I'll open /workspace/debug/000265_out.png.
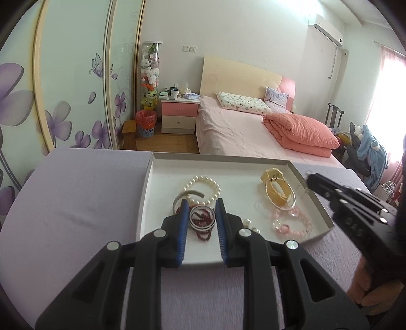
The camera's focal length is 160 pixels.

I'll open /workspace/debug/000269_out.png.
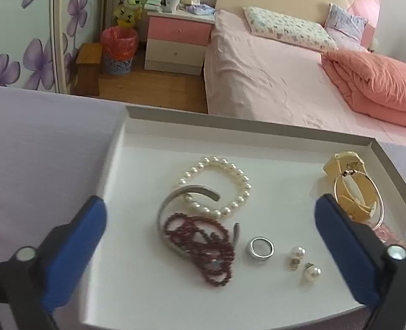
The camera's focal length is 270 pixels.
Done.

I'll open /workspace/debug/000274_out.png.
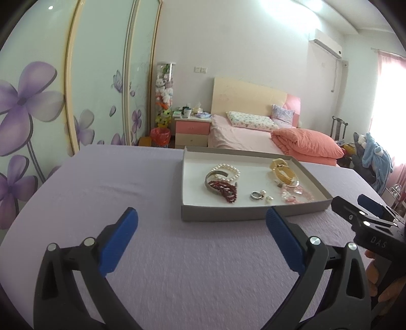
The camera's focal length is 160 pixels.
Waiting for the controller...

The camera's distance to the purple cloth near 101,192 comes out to 252 millimetres.
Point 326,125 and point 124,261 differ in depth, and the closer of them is point 124,261.
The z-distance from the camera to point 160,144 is 1879 millimetres.
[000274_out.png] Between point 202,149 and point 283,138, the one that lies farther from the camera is point 283,138.
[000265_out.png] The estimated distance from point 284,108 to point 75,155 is 2441 millimetres.
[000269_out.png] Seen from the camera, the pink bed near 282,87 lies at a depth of 1100 millimetres.
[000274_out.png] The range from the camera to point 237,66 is 1876 millimetres.
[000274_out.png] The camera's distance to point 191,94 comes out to 2056 millimetres.
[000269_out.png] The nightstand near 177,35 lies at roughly 1659 millimetres from the camera.
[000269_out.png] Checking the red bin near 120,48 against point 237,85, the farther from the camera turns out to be the red bin near 120,48.
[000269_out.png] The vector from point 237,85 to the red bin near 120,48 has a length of 949 millimetres.
